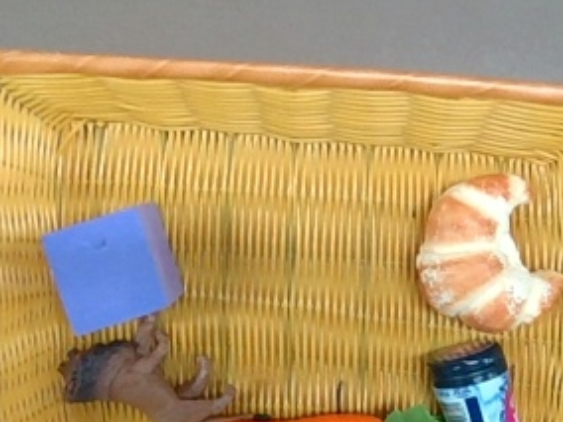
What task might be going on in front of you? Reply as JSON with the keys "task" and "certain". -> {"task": "possibly picking up or sorting assorted items in a basket", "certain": false}
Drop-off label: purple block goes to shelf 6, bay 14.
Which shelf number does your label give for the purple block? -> Shelf 6
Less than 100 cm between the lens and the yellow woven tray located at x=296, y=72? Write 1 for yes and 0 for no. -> 1
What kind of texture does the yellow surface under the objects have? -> It has a woven, wicker-like texture.
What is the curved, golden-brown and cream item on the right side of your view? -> It is a croissant, possibly a toy one.
